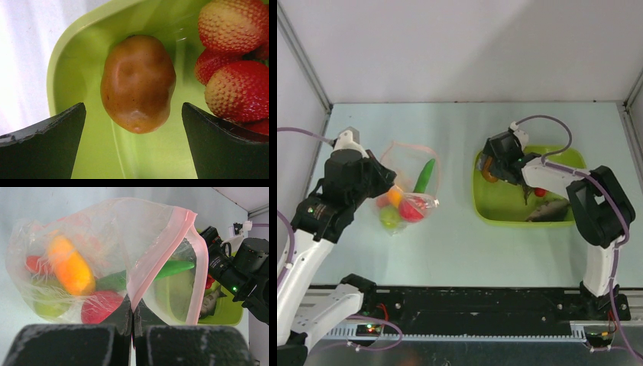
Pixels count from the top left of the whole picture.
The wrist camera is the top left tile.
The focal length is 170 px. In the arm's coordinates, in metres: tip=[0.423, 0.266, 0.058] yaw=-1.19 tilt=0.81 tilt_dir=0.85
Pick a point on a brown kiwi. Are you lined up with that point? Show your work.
Brown kiwi: at (138, 83)
Spot straight below the gripper: (133, 106)
Offset right in the picture ~ 0.012 m
Offset up in the picture ~ 0.024 m
Picture right, in the arm's axes = (cos(yaw), sin(yaw)) = (cos(-1.19), sin(-1.19)) = (0.372, -0.928)
Picture up, in the arm's axes = (-sin(yaw), cos(yaw)) = (0.928, 0.372)
Move = offset right * picture right + offset up * picture up = 0.012 * (0.372, -0.928) + 0.024 * (0.928, 0.372) = (0.027, -0.002) m
Target = tip + move = (0.423, 0.266) + (0.027, -0.002) = (0.450, 0.264) m
Distance to move = sqrt(0.027**2 + (-0.002)**2) = 0.027 m
Lined up (within 0.02 m)? 0.027 >= 0.02, so no
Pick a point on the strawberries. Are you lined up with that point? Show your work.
Strawberries: at (243, 91)
Spot straight below the gripper: (133, 106)
Offset right in the picture ~ 0.078 m
Offset up in the picture ~ 0.026 m
Picture right, in the arm's axes = (cos(yaw), sin(yaw)) = (cos(-1.19), sin(-1.19)) = (0.372, -0.928)
Picture up, in the arm's axes = (-sin(yaw), cos(yaw)) = (0.928, 0.372)
Move = offset right * picture right + offset up * picture up = 0.078 * (0.372, -0.928) + 0.026 * (0.928, 0.372) = (0.053, -0.063) m
Target = tip + move = (0.423, 0.266) + (0.053, -0.063) = (0.476, 0.203) m
Distance to move = sqrt(0.053**2 + (-0.063)**2) = 0.082 m
Lined up (within 0.02 m)? 0.082 >= 0.02, so no
